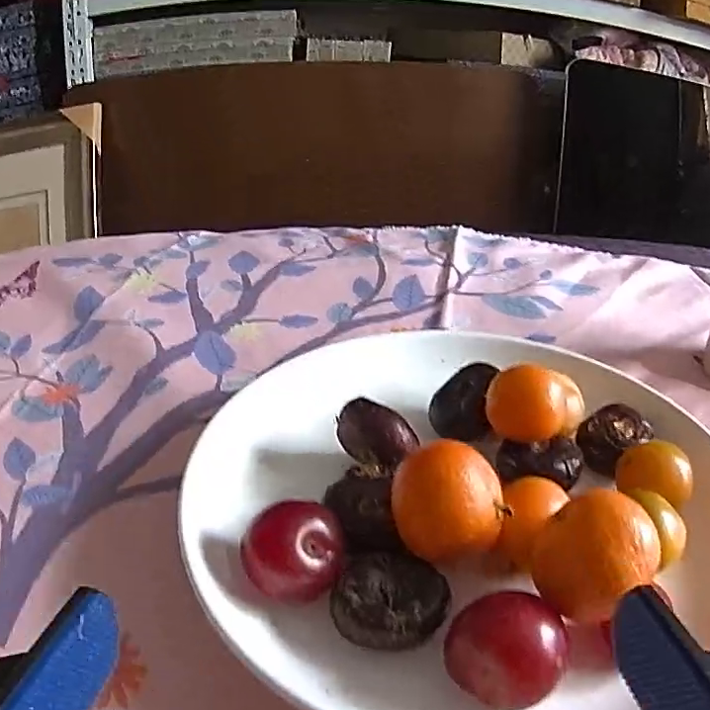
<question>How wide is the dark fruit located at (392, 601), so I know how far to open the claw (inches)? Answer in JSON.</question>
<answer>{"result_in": 1.6}</answer>
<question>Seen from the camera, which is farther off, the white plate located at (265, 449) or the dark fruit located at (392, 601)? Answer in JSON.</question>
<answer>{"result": "white plate"}</answer>
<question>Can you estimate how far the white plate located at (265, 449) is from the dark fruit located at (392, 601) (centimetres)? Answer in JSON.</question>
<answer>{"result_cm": 11.0}</answer>
